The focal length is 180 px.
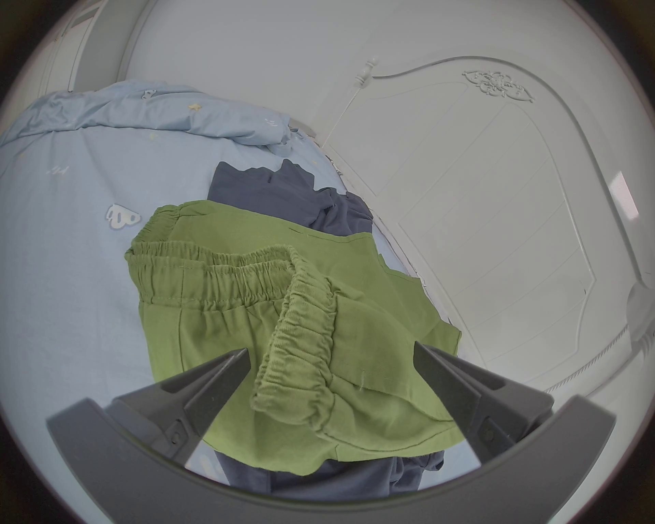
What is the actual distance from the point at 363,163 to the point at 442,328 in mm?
599

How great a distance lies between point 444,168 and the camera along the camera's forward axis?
0.37m

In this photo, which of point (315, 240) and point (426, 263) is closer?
point (315, 240)

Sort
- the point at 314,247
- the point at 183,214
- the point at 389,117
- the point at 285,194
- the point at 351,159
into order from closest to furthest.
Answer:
the point at 183,214 → the point at 314,247 → the point at 285,194 → the point at 389,117 → the point at 351,159

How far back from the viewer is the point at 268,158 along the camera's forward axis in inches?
16.20

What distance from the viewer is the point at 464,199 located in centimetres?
33.1

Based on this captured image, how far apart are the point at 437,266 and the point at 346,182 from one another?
414mm

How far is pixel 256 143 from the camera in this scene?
0.41m

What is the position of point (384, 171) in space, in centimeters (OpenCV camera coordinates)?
(19.2, -29.7, 52.6)

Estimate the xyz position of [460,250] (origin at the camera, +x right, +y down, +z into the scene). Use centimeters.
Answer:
(30.4, -2.7, 34.2)

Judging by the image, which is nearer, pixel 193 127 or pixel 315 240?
pixel 315 240

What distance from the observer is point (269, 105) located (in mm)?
1006

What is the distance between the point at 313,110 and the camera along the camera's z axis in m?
1.15

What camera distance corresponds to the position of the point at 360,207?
42.4cm

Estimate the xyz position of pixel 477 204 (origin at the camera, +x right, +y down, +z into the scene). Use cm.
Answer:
(33.5, -12.9, 30.7)

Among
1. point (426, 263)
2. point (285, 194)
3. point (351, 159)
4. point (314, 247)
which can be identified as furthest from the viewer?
point (351, 159)

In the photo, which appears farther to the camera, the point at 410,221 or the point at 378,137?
the point at 378,137

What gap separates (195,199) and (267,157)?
0.29 m

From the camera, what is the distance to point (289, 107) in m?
1.07

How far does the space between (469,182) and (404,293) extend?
0.30 metres

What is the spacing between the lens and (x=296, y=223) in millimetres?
252

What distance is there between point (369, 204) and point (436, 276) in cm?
32.3

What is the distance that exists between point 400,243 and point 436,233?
10.8 centimetres
